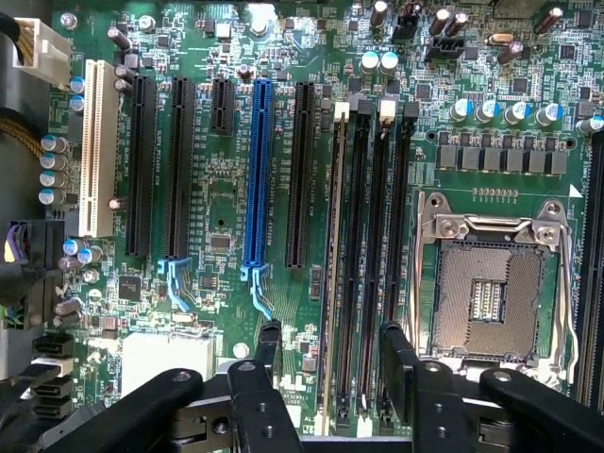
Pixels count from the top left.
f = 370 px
### camera distance: the spot at pixel (513, 403) less than the spot at pixel (236, 309)? Write 1 for yes and 0 for no.
1

### Estimate the real-world distance between the spot at pixel (236, 309) and the spot at pixel (256, 270). I need it in centimetres. Answer in a sentence.
The distance is about 3.0 centimetres.

### Please report the distance between the lens and the spot at pixel (585, 15). I need it in centimetres. Tell me briefly.
17.6 centimetres, roughly.

### depth check: the spot at pixel (27, 268) vs the spot at pixel (537, 110), which is farther
Tell me briefly.
The spot at pixel (537, 110).

### camera to the spot at pixel (333, 159) distance pls
I need it in centimetres. Answer in a sentence.
The spot at pixel (333, 159) sits about 18.3 centimetres away.

### Please tell me the depth of the spot at pixel (256, 270) as seen from the camera. I need it in centimetres. Tell me briefly.
Depth: 17.6 centimetres.

### Determine the distance from the spot at pixel (537, 110) to the spot at pixel (27, 268). I need it in centimetres. Tell me briefly.
About 23.8 centimetres, straight-line.

